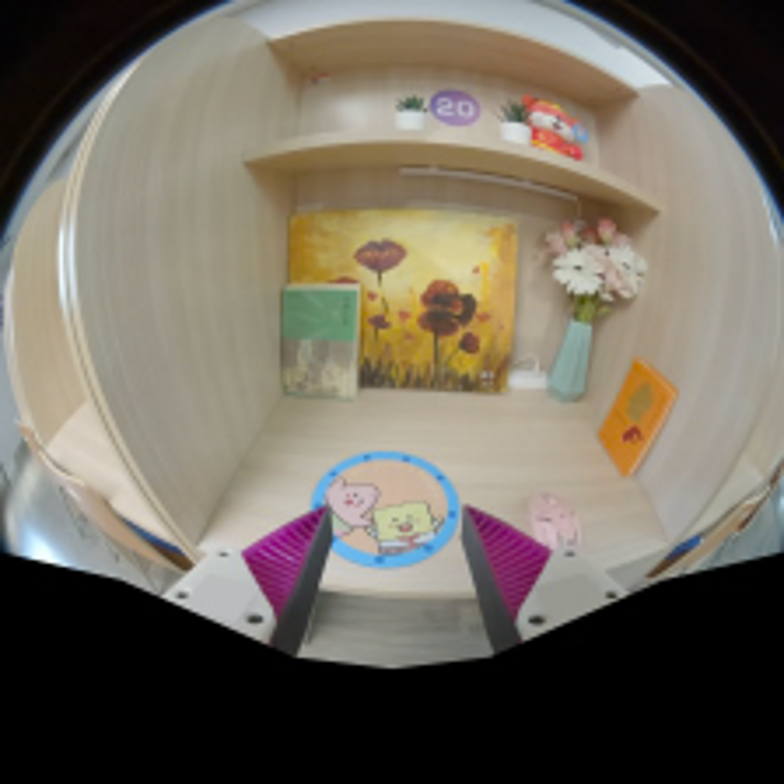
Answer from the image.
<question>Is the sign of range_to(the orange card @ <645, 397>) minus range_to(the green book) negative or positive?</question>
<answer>negative</answer>
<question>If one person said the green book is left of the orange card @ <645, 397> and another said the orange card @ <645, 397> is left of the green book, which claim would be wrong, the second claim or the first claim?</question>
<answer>the second claim</answer>
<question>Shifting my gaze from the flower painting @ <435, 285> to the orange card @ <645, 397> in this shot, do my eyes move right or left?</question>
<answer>right</answer>
